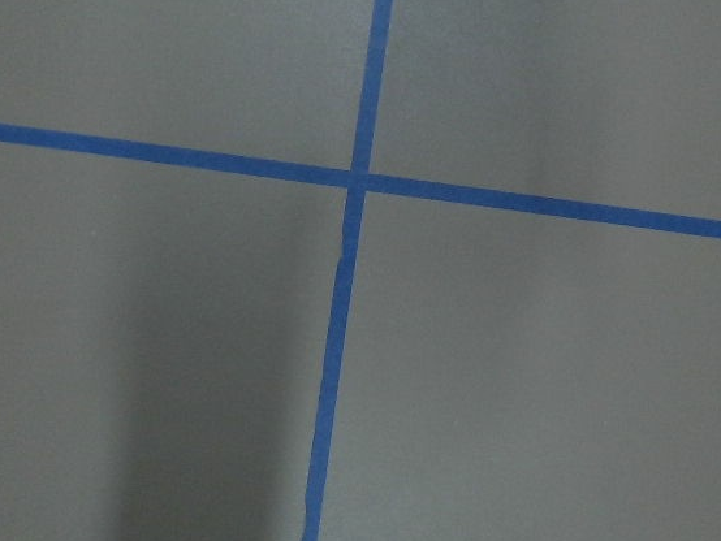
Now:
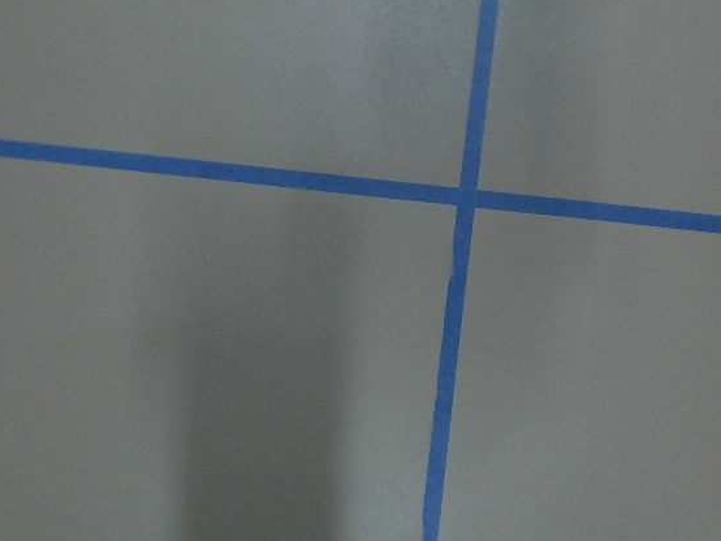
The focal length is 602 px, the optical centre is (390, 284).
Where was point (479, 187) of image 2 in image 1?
[370, 171]
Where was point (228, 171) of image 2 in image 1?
[118, 146]
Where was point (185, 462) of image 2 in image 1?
[66, 438]
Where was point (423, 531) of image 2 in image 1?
[305, 511]
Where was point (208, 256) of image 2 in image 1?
[96, 232]
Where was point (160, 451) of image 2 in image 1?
[42, 427]
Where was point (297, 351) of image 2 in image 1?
[183, 329]
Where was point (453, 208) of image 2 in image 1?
[343, 190]
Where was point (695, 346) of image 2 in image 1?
[578, 333]
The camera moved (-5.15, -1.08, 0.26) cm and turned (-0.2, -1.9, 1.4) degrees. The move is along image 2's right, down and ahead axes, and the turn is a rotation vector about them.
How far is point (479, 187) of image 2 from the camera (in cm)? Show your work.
Match in image 1: (370, 171)
Lens distortion: small
With the camera's turn undone = (370, 171) rotated by (0.2, 1.9, -1.4) degrees = (387, 169)
Shift in x = 387 - 479 = -92 px
Pixels from centre = 387 - 390 = -3 px
Depth = (focal length · move right - pixels from centre · move ahead) / shift = (602 · (-5.15) - (-3) · 0.26) / (-92) = (-3100.3 - (-0.78)) / (-92) = -3099.52 / (-92) = 33.7 cm
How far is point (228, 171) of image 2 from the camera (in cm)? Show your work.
Match in image 1: (118, 146)
Lens distortion: small
With the camera's turn undone = (118, 146) rotated by (0.2, 1.9, -1.4) degrees = (138, 152)
Shift in x = 138 - 228 = -90 px
Pixels from centre = 138 - 390 = -252 px
Depth = (focal length · move right - pixels from centre · move ahead) / shift = (602 · (-5.15) - (-252) · 0.26) / (-90) = (-3100.3 - (-65.52)) / (-90) = -3034.78 / (-90) = 33.7 cm
